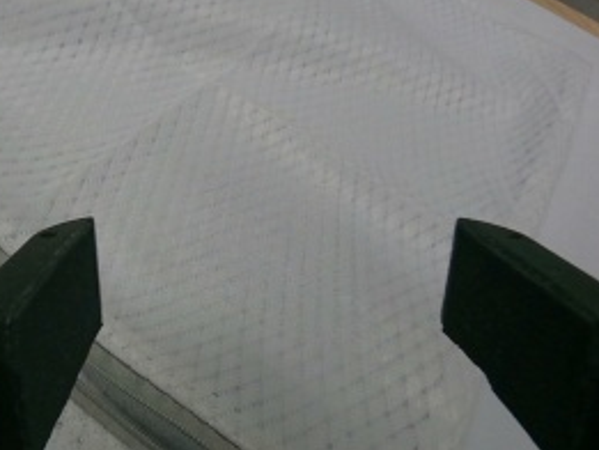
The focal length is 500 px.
- Tell me which of the point at (x=95, y=10) and the point at (x=565, y=370) is more distant from the lens. Use a full sentence.
- As for the point at (x=95, y=10) and the point at (x=565, y=370), the farther away is the point at (x=95, y=10).
- How far into the scene is the point at (x=262, y=272), counting from the camera in m? Use a full sentence.
- Measured from the camera, the point at (x=262, y=272) is 0.161 metres away.
- the point at (x=237, y=182) further from lens than the point at (x=47, y=315)
(Y/N)
- Y
- Depth to the point at (x=106, y=393), please. (Unit: m) Use a full sentence.
- Relative to the camera, the point at (x=106, y=393) sits at a depth of 0.126 metres.
- Where along the depth axis is the point at (x=69, y=216), counting from the camera in m? Use a full sentence.
- The depth of the point at (x=69, y=216) is 0.151 metres.
- Let me check the distance from the point at (x=47, y=315) to the point at (x=237, y=182). (Unit: m) Use a full sentence.
- The straight-line distance between the point at (x=47, y=315) and the point at (x=237, y=182) is 0.117 metres.
